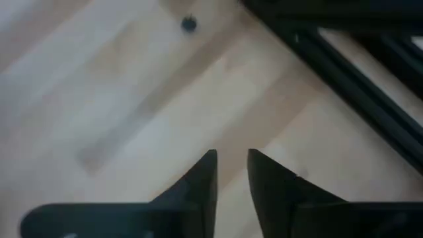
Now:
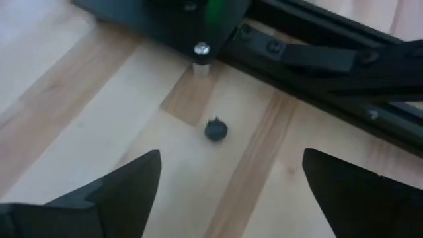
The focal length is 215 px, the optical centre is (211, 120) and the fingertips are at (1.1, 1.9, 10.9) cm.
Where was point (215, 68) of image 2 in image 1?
out of view
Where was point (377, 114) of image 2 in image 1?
[298, 38]
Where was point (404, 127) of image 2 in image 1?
[312, 53]
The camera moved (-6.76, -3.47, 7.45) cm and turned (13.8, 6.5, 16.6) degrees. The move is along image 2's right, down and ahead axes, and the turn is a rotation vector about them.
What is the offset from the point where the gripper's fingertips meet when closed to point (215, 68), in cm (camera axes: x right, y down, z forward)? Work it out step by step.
Same point in image 1: out of view, so can't triangulate
Depth by eye ≈ 16.4 cm
Right of the camera = (x − centre x) × depth / focal length = (215 − 211) × 16.4 / 215 = 0.3 cm
Down from the camera = (y − centre y) × depth / focal length = (68 − 120) × 16.4 / 215 = -4.0 cm
From the fingertips = (right, down, depth) − fingertips = (0.3, -4.0, 16.4) − (1.1, 1.9, 10.9) = (-0.8, -5.9, 5.5) cm
Between the fingers? no
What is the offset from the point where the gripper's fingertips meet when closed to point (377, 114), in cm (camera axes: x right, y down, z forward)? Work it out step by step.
Same point in image 1: (298, 38)
Lens distortion: small
Corrected for the turn = (298, 38) rotated by (-13.8, -6.5, -16.6) degrees = (249, 79)
Parallax in x = 249 − 377 = -128 px
Pixels from centre = 249 − 211 = 38 px
Depth = (focal length × move right − pixels from centre × move ahead) / parallax = (215 × (-6.76) − 38 × 7.45) / (-128) = (-1453.4 − 283.1) / (-128) = -1736.5 / (-128) = 13.6 cm
Right of the camera = (x − centre x) × depth / focal length = (377 − 211) × 13.6 / 215 = 10.5 cm
Down from the camera = (y − centre y) × depth / focal length = (114 − 120) × 13.6 / 215 = -0.4 cm
From the fingertips = (right, down, depth) − fingertips = (10.5, -0.4, 13.6) − (1.1, 1.9, 10.9) = (9.4, -2.3, 2.7) cm
Between the fingers? no
